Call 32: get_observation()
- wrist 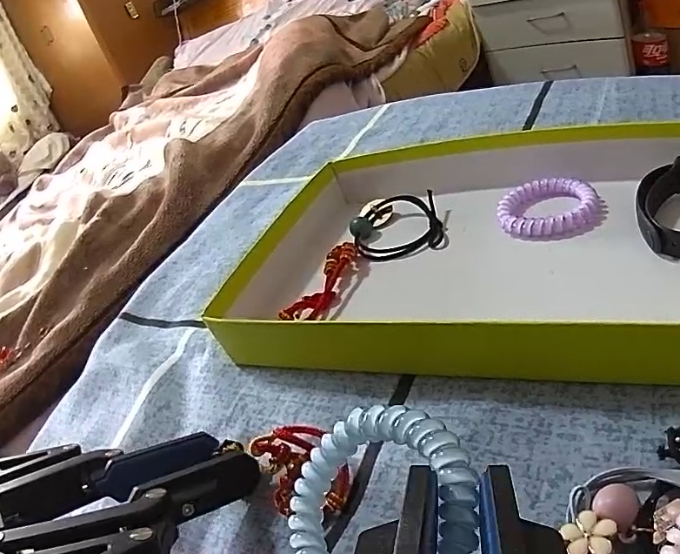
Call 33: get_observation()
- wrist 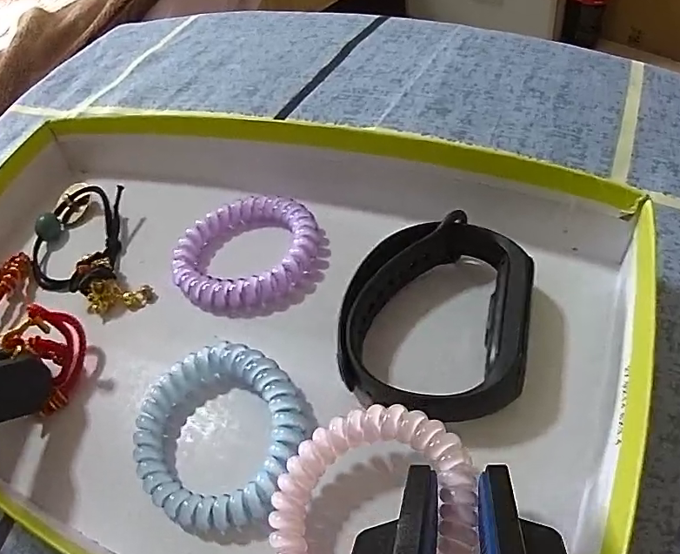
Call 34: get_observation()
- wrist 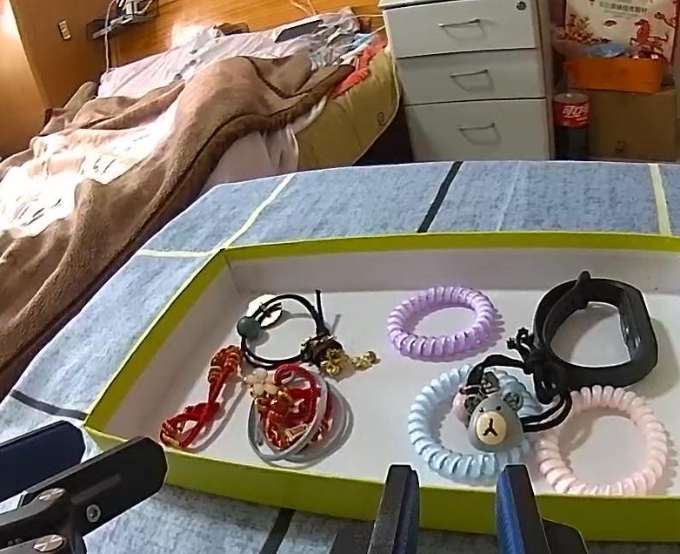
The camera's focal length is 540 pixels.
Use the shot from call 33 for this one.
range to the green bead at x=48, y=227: 8.6 in
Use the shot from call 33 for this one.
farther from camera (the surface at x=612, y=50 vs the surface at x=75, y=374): the surface at x=612, y=50
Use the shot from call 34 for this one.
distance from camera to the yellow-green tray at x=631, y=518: 5.2 in
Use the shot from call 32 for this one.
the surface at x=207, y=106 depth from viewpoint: 51.6 in
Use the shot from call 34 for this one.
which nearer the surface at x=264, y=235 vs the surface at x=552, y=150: the surface at x=264, y=235
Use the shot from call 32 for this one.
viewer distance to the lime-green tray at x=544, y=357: 6.8 in
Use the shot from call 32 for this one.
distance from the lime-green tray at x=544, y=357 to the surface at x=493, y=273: 2.9 in
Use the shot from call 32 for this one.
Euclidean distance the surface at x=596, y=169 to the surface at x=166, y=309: 11.3 in
